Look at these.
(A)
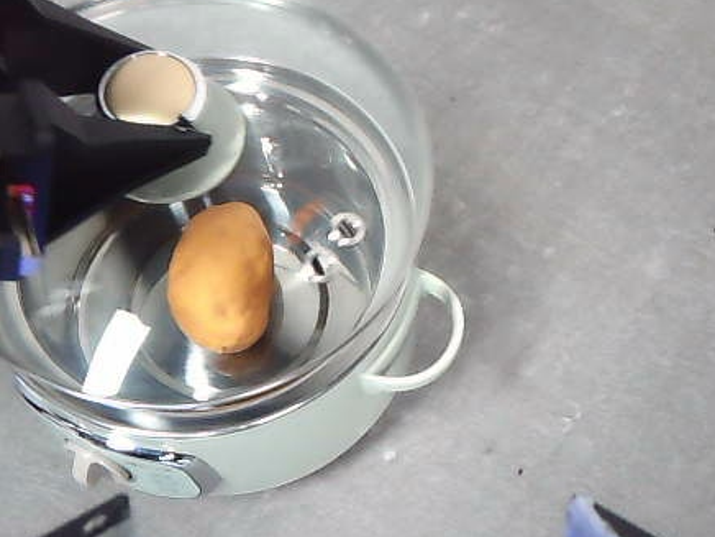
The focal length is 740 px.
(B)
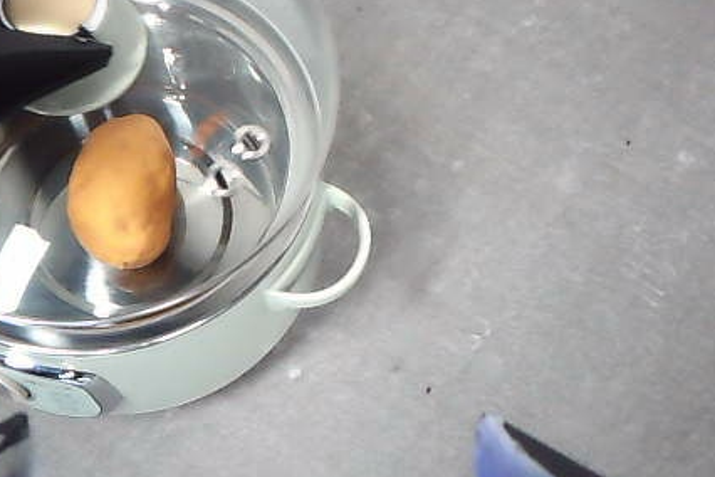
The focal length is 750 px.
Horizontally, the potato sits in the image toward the left.
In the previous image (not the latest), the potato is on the left.
